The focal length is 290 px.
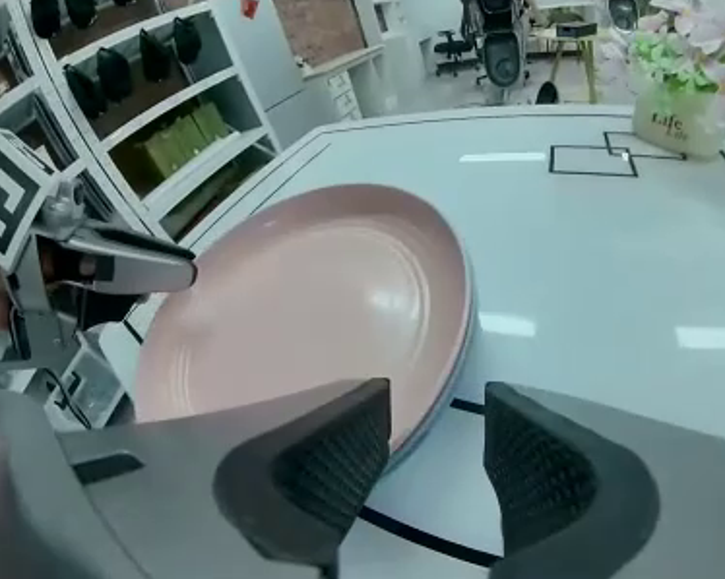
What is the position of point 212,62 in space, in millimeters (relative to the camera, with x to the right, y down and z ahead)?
(-1043, -1365, 1521)

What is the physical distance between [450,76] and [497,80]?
2160 millimetres

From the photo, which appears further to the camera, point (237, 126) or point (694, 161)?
point (237, 126)

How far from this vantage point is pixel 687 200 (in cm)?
15.8

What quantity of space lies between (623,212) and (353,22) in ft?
14.632

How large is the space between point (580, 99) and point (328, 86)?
6.867ft

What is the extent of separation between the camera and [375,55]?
268.4 centimetres

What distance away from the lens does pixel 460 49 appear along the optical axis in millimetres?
3251

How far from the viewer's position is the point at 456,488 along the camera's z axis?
14.0 cm

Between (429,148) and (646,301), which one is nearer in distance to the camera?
(646,301)

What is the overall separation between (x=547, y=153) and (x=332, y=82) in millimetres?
2675

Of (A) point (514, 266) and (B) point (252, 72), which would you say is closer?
(A) point (514, 266)

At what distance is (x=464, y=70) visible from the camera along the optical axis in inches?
135.04

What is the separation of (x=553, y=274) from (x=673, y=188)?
0.567 feet

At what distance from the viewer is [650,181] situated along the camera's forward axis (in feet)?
0.618

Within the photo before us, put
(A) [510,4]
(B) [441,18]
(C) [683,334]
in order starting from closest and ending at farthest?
(C) [683,334]
(A) [510,4]
(B) [441,18]

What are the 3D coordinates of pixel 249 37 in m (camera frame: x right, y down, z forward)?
(-0.836, -1.564, 1.507)

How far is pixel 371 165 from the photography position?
40.7 centimetres

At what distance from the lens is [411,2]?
130.45 inches

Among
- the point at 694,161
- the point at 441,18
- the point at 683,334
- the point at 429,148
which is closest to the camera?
the point at 683,334

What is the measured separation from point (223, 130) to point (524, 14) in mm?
2357

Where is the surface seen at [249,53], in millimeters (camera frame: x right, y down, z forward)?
(-822, -1464, 1551)

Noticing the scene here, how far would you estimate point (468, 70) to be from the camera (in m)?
3.378
